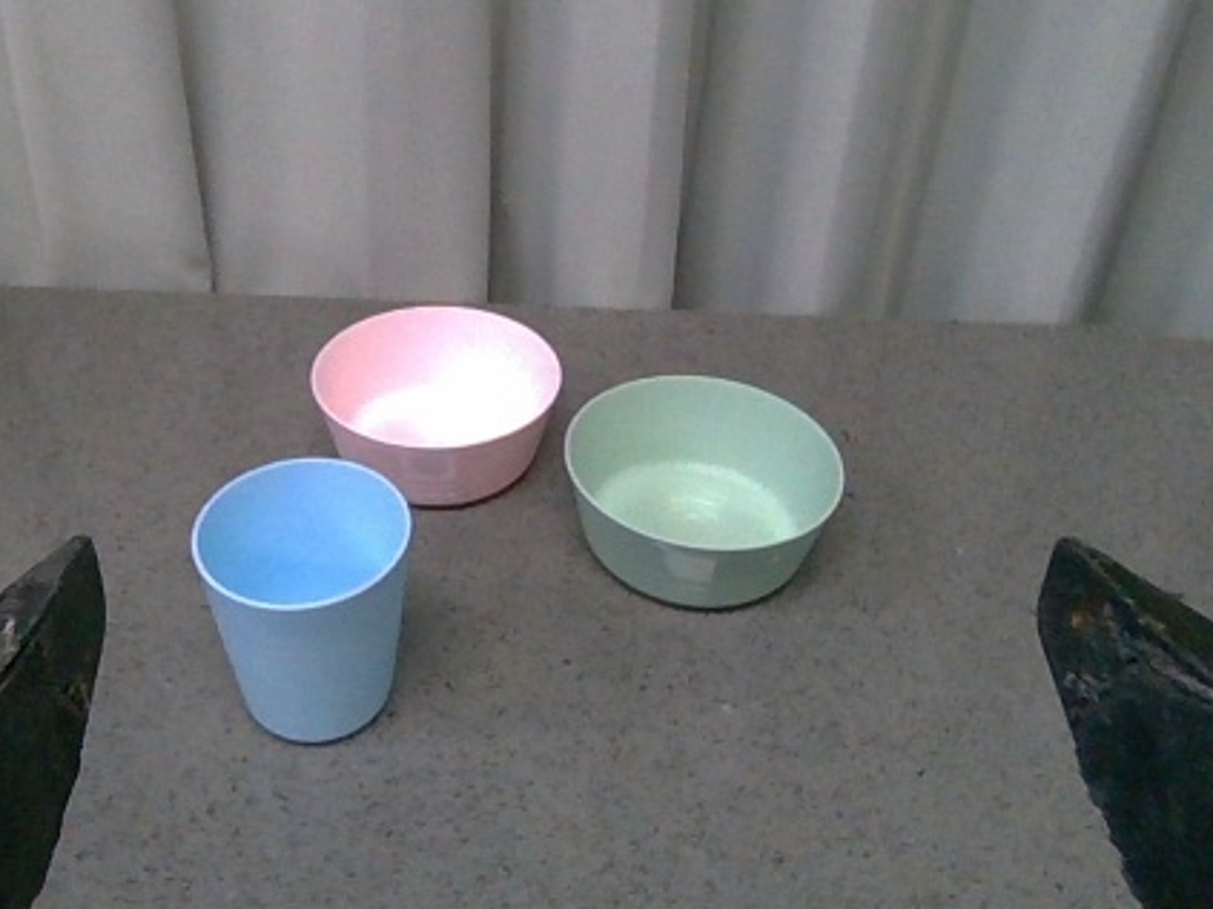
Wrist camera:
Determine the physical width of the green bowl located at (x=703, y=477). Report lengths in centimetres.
Approximately 12 centimeters
